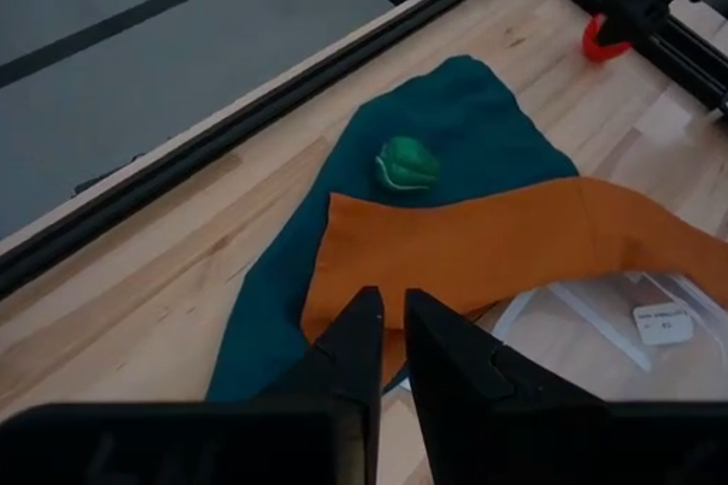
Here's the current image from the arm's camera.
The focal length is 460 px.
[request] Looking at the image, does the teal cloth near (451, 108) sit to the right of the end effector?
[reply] Yes
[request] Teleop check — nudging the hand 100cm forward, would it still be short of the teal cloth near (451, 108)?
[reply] No
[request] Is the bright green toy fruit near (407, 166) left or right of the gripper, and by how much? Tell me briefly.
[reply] 3.7cm to the right.
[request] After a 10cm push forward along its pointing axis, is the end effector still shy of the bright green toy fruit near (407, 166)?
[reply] Yes
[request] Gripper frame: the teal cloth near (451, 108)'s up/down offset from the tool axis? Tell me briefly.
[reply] Moving 1.6cm up aligns it.
